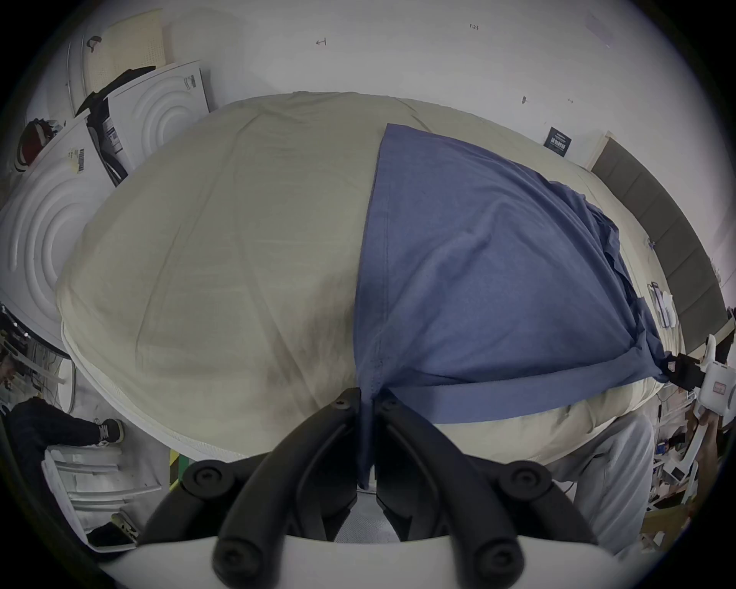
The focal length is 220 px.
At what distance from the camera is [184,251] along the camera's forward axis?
188mm

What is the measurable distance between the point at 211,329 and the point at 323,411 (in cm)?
13.4

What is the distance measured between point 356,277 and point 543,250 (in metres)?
0.254

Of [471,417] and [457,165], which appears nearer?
[471,417]

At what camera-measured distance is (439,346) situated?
0.162 meters

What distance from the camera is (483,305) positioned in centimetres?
18.3

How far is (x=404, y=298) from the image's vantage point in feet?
0.562

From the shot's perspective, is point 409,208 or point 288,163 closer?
point 409,208

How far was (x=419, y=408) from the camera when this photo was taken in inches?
4.93

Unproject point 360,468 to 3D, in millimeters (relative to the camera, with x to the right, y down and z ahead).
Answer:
(-4, 82, 82)

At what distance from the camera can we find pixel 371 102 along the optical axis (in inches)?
20.47

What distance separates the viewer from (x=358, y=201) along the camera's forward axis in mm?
238

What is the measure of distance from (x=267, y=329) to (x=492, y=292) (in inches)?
8.03

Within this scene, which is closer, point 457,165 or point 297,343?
point 297,343

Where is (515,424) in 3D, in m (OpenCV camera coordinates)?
(0.126, 0.111, 0.137)

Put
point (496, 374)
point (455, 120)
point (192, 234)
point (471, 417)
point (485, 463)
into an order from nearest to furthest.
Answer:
1. point (485, 463)
2. point (471, 417)
3. point (496, 374)
4. point (192, 234)
5. point (455, 120)

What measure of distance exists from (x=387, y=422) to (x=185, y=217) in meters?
0.330

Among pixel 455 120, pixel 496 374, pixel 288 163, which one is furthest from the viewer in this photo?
pixel 455 120

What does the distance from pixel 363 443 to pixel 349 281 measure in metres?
0.128

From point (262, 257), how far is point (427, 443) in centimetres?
19.7

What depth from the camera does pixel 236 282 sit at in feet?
0.574

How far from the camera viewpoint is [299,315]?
0.546 feet

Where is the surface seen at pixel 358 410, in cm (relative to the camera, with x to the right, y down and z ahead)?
(-0.4, 5.0, 8.6)
